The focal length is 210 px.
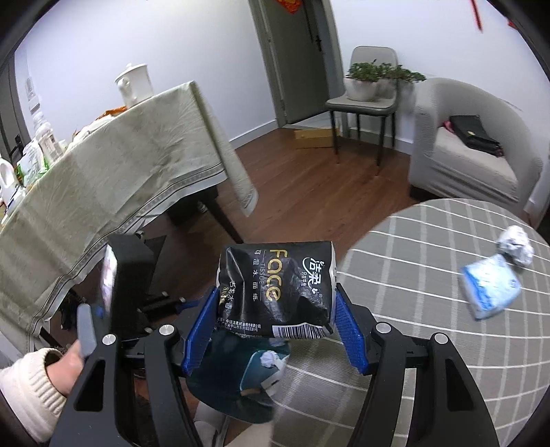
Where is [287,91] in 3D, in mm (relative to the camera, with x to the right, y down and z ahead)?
(144, -1553, 1974)

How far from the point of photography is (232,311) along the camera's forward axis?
0.351 ft

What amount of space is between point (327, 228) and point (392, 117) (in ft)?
3.25

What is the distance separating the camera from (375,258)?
19.6 centimetres

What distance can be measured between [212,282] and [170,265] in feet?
0.97

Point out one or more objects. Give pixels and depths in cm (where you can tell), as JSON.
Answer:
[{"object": "beige cloth", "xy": [102, 165], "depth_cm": 34.2}, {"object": "grey armchair", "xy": [471, 144]}, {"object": "round checked table", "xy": [429, 261], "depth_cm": 17.6}, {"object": "blue tissue pack", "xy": [489, 289]}, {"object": "crumpled black tissue pack", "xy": [275, 289], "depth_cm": 10.8}, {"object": "crumpled foil ball", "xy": [515, 246]}]

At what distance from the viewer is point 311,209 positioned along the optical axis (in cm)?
106.9

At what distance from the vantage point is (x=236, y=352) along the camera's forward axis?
0.56 metres

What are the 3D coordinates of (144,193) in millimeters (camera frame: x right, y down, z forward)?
(-322, -95, 447)

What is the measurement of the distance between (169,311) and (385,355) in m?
0.23

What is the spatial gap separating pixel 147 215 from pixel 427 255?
22.54 inches

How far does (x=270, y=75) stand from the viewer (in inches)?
69.96

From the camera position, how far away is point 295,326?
96mm

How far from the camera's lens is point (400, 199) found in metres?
0.98

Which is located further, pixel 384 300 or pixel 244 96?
pixel 244 96

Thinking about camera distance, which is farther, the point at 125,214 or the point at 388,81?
the point at 388,81

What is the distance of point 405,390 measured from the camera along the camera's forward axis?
0.339 ft

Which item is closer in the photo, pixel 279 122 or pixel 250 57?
pixel 250 57
